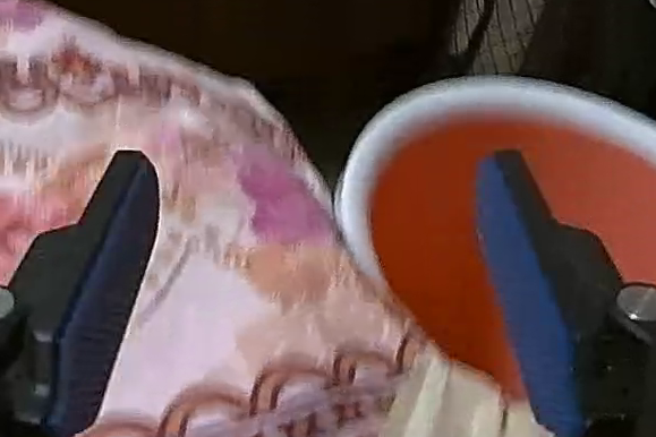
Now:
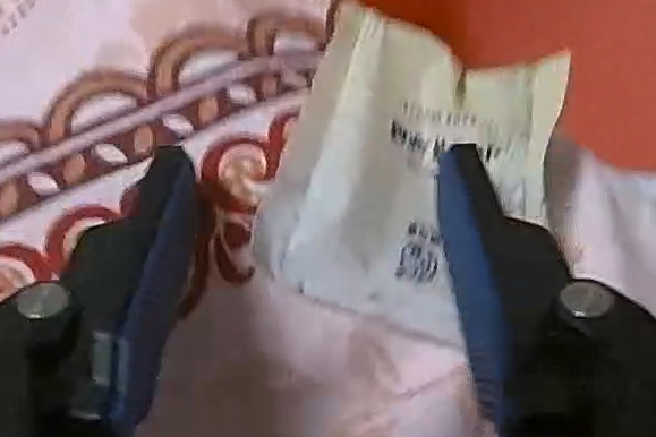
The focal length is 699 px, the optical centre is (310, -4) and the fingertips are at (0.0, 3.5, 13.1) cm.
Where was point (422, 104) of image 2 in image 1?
[471, 435]
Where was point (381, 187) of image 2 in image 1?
out of view
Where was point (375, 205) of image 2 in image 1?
out of view
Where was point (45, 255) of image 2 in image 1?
out of view
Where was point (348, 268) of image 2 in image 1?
out of view
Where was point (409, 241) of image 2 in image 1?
out of view
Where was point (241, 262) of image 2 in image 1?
out of view
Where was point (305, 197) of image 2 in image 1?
out of view
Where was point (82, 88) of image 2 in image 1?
[193, 399]
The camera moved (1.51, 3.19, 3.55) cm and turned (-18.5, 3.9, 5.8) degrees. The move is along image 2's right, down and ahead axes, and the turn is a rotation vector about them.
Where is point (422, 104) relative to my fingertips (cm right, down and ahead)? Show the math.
Same point in image 1: (471, 435)
Lens distortion: too large to triangulate
Depth ≈ 14.5 cm
Right of the camera = (x − centre x) × depth / focal length = (422 − 310) × 14.5 / 699 = 2.3 cm
Down from the camera = (y − centre y) × depth / focal length = (104 − (-4)) × 14.5 / 699 = 2.2 cm
From the fingertips = (right, down, depth) − fingertips = (2.3, 2.2, 14.5) − (0.0, 3.5, 13.1) = (2.3, -1.3, 1.4) cm
Between the fingers? no
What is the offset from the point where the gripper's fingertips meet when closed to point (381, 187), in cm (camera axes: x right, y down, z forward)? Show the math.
Same point in image 1: out of view, so can't triangulate
Depth ≈ 13.2 cm
Right of the camera = (x − centre x) × depth / focal length = (381 − 310) × 13.2 / 699 = 1.3 cm
Down from the camera = (y − centre y) × depth / focal length = (187 − (-4)) × 13.2 / 699 = 3.6 cm
From the fingertips = (right, down, depth) − fingertips = (1.3, 3.6, 13.2) − (0.0, 3.5, 13.1) = (1.3, 0.1, 0.1) cm
Between the fingers? yes
